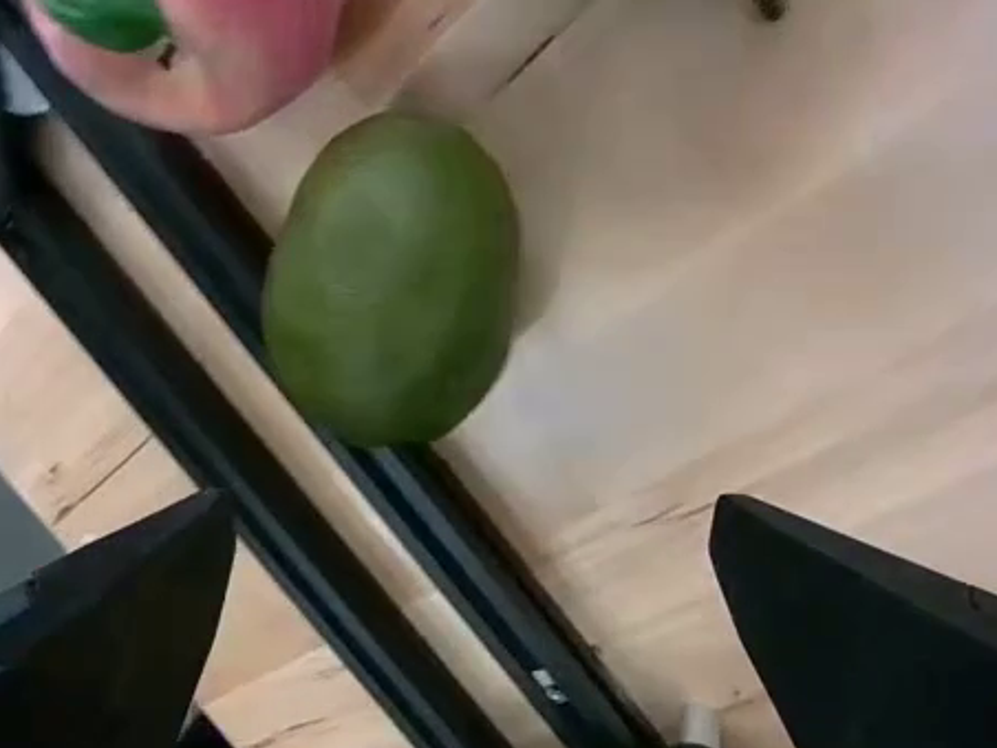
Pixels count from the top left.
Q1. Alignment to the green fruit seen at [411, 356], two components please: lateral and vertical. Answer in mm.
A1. Left: 13 mm and up: 7 mm

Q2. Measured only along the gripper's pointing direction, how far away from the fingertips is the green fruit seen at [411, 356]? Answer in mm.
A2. About 71 mm

